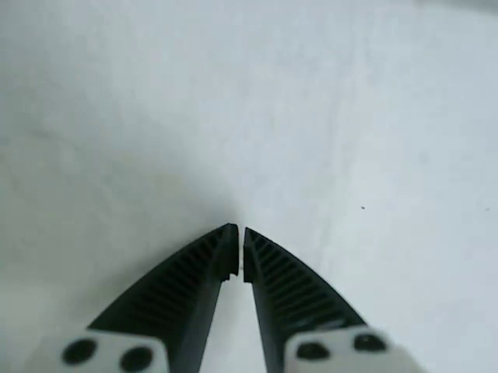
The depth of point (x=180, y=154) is 12.1 cm.
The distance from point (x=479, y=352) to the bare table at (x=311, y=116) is 12.7 cm.
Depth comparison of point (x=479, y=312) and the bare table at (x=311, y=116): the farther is point (x=479, y=312).
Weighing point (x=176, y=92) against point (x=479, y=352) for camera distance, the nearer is point (x=176, y=92).
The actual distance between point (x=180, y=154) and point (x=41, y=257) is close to 5.6 cm.
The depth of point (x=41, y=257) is 11.5 cm.
